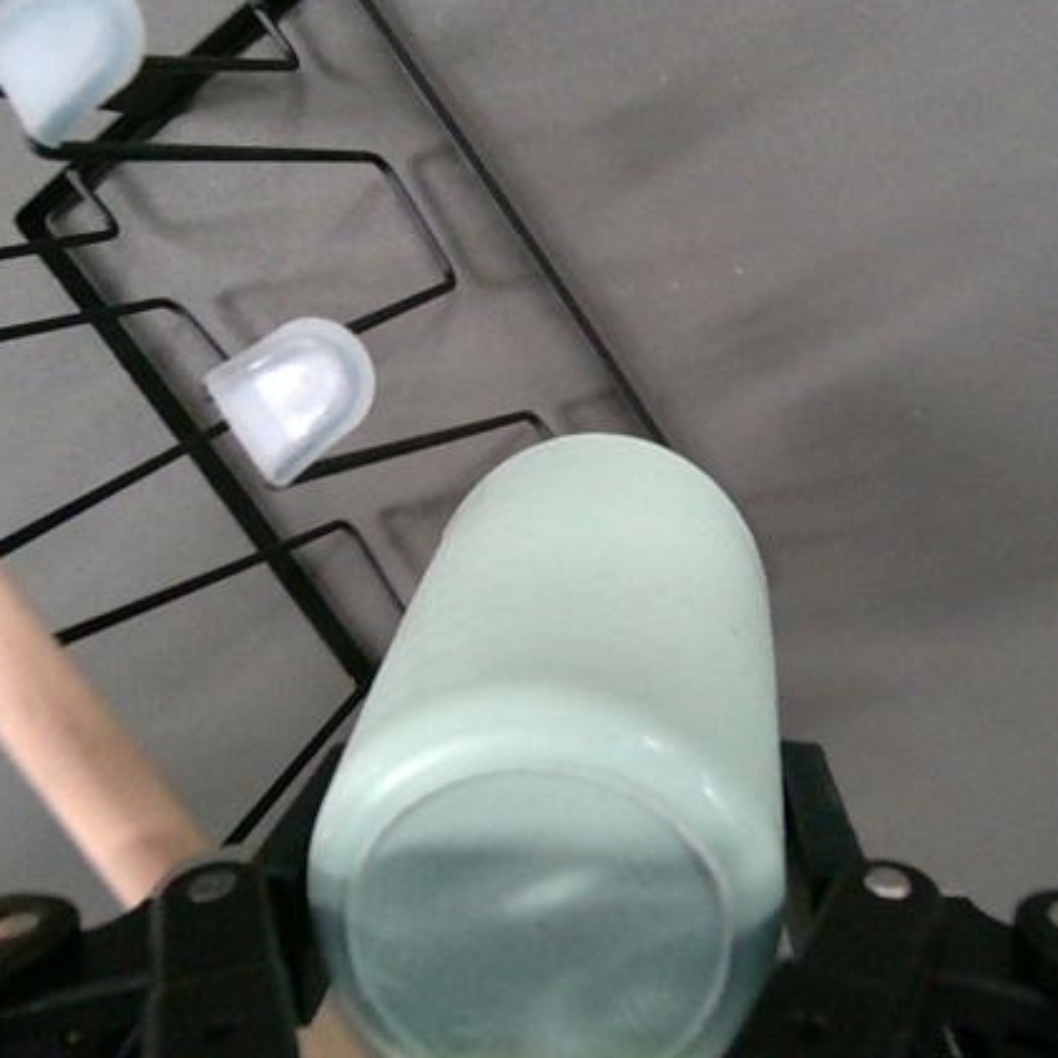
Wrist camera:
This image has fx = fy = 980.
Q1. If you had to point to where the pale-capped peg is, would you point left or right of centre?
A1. Left

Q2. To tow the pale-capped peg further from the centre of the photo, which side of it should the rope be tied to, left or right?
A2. Left

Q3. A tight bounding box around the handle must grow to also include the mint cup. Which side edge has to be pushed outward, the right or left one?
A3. Right

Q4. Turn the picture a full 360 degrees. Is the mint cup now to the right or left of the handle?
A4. Right

